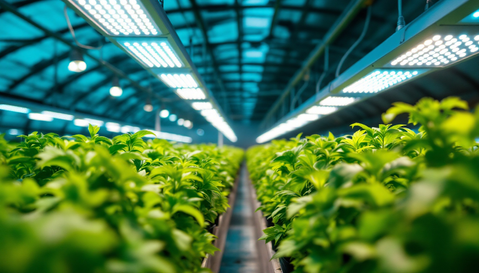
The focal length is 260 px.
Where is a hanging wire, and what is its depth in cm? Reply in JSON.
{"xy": [356, 42], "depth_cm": 152.0}
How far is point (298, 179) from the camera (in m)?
0.765
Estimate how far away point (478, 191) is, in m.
0.482
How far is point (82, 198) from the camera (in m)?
0.520
